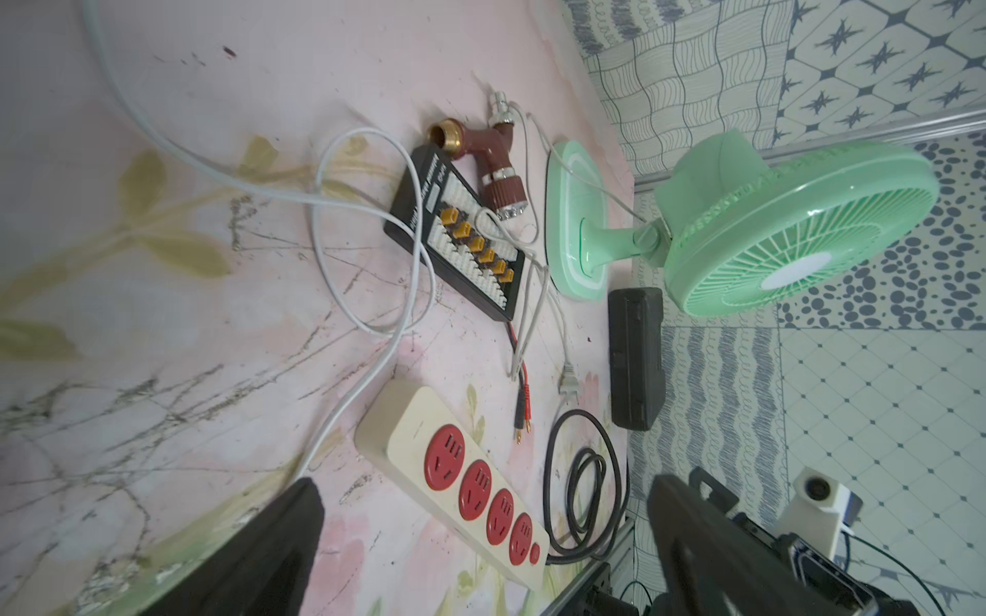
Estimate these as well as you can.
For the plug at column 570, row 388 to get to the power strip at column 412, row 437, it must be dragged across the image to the left.
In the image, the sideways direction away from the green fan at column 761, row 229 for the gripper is left.
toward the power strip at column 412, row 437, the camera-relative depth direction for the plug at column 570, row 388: closer
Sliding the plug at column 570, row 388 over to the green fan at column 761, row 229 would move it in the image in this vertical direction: up.
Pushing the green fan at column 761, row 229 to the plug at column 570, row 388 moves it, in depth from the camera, farther
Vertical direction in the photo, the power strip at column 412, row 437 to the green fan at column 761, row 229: up.
